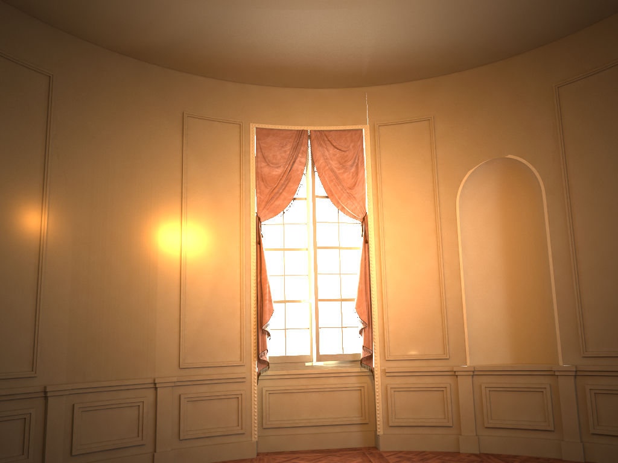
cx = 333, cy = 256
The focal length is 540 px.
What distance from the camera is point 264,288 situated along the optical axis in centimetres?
589

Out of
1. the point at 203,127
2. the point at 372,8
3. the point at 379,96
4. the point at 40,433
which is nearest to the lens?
the point at 40,433

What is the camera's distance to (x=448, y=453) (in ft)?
18.3

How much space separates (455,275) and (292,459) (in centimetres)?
263

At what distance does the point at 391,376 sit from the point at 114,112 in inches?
160

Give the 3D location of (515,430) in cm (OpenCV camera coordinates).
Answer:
(185, 178, 547)

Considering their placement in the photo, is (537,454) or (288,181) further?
(288,181)

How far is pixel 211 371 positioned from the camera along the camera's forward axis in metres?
5.69

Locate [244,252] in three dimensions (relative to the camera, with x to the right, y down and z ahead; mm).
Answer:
(-1006, -44, 6010)

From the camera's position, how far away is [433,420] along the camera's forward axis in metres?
5.79

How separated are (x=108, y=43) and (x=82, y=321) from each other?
111 inches

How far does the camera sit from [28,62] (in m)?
4.87

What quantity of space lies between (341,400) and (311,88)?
3.75 m

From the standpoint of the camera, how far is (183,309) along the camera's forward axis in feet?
18.5

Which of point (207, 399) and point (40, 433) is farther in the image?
point (207, 399)

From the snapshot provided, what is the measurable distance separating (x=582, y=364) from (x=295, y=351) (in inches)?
119

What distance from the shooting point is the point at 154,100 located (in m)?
5.82

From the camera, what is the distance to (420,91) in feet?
21.0

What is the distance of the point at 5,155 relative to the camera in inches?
182

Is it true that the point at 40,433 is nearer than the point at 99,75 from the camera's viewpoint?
Yes

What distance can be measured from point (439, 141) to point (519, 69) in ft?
3.75

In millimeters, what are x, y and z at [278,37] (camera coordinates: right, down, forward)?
(-562, -2227, 5450)

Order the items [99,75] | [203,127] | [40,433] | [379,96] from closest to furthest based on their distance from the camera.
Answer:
[40,433], [99,75], [203,127], [379,96]
